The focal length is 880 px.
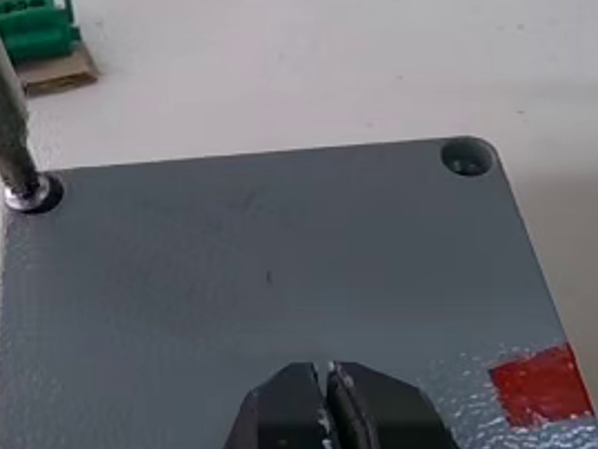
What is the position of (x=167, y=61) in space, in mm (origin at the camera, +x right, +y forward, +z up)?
(-33, 227, 41)

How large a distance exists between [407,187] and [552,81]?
0.384 feet

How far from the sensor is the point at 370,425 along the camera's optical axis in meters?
0.080

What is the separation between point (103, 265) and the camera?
0.115 m

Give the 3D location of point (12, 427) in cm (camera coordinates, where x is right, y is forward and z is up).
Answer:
(-3.4, 10.0, -2.4)

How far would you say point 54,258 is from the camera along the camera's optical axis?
11.5cm

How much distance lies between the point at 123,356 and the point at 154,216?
0.022 metres

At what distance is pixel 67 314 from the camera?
0.362ft

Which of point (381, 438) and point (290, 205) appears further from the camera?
point (290, 205)

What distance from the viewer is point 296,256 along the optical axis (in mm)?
119

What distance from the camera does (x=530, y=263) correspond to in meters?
0.120

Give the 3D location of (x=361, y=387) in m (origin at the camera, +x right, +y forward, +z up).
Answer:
(0.006, 0.089, -0.017)

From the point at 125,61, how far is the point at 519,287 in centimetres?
14.1

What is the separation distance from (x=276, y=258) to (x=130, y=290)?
2.0 cm

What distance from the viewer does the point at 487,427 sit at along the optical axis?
10.5 centimetres

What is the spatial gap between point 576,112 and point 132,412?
157 mm

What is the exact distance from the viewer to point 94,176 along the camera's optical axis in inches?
4.90

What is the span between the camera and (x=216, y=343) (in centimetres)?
10.9

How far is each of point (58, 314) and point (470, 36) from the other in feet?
0.527
